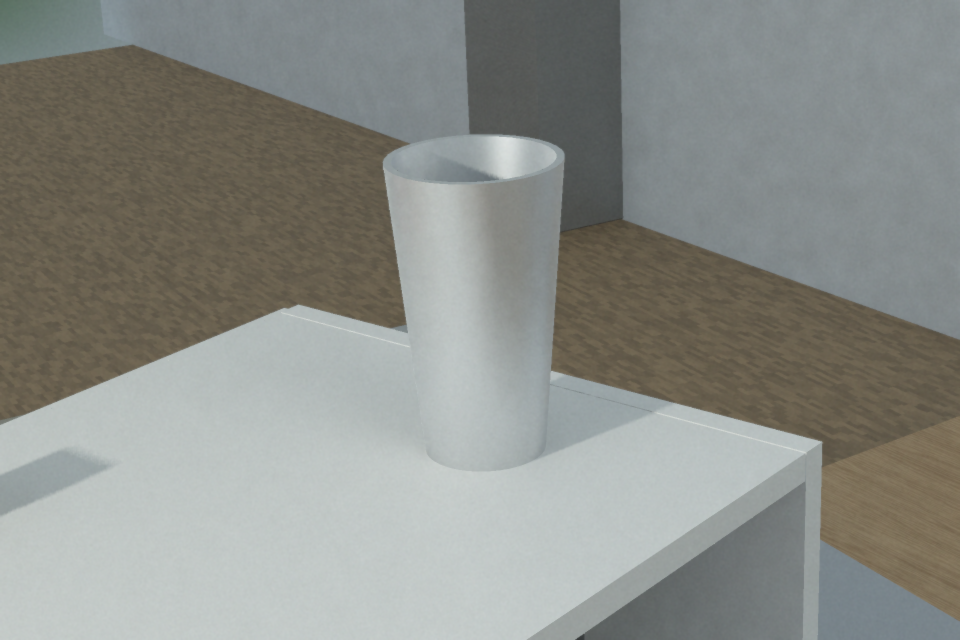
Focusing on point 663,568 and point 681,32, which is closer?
point 663,568

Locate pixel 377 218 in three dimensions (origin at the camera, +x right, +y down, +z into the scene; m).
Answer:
(-0.212, -0.210, 4.058)

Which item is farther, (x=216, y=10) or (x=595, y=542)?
(x=216, y=10)

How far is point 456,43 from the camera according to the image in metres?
4.337

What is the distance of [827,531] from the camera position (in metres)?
1.649

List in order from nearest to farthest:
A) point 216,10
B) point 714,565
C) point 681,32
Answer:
point 714,565 → point 681,32 → point 216,10

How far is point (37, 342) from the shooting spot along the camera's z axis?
3454 mm

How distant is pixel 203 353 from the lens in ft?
2.820

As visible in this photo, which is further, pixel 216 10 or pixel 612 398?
pixel 216 10

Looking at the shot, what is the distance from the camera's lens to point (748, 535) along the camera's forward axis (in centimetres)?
76.7

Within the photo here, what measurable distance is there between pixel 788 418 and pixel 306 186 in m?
1.604

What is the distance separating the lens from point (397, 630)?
624 mm

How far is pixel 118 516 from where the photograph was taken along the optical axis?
0.710m

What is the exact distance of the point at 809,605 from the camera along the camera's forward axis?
0.764 m

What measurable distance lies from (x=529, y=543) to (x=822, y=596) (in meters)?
0.340

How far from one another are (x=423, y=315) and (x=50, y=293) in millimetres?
3085

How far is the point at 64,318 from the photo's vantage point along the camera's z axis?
3565mm

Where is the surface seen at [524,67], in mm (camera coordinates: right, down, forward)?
(87, -491, 3817)

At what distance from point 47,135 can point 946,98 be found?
2427mm

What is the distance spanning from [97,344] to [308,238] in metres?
0.644

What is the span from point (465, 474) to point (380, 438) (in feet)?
0.161

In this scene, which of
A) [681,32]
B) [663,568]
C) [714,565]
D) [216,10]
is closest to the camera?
[663,568]

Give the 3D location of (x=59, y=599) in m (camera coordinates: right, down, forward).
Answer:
(-0.140, 0.093, 0.652)
